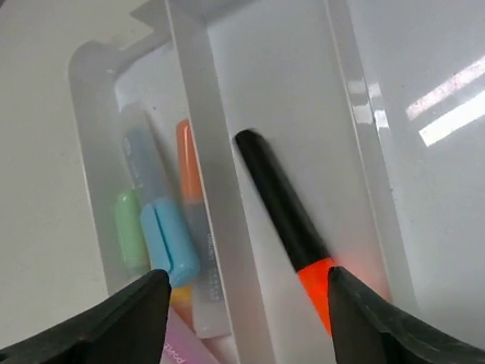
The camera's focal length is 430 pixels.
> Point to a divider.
223,241
